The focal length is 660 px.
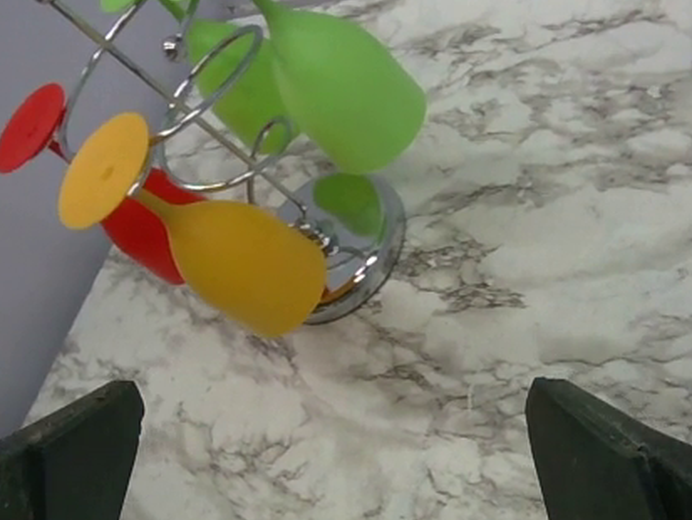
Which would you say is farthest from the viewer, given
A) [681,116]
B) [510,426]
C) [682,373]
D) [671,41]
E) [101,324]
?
[101,324]

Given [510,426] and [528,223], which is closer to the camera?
[510,426]

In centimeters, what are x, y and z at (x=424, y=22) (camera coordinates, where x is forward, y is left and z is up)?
(67.1, -7.9, 23.4)

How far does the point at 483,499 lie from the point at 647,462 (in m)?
0.351

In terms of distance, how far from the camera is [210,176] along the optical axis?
75.9cm

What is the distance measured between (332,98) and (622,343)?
0.239m

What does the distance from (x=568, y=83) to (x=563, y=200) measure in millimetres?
111

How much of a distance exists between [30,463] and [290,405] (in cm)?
45.2

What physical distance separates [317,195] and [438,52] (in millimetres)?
180

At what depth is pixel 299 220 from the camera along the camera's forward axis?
1.854 ft

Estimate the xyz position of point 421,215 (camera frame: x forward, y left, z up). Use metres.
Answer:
(0.555, -0.063, 0.036)

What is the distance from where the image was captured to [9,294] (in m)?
0.768

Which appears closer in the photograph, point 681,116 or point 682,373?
point 682,373

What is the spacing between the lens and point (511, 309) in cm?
46.6

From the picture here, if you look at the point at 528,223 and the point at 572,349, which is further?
the point at 528,223

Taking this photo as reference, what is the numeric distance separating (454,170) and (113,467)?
46.5 cm

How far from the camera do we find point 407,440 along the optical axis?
0.465m

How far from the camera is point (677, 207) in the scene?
43.2 centimetres

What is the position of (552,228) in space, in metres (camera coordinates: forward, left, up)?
(0.478, -0.150, 0.022)

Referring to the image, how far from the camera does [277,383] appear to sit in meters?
0.560

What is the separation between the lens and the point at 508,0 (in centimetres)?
61.7

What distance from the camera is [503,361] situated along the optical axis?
0.451 metres

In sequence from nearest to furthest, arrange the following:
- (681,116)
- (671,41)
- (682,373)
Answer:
(682,373)
(681,116)
(671,41)
